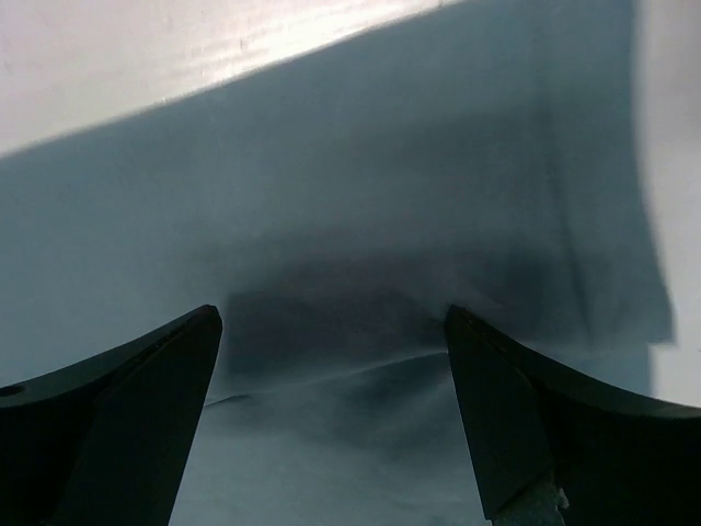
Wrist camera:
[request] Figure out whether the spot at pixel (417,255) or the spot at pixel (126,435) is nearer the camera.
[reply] the spot at pixel (126,435)
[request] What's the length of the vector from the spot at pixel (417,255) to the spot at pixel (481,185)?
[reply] around 0.031 m
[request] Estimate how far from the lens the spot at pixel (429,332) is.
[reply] around 0.158 m
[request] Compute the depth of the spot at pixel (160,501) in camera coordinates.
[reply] around 0.105 m
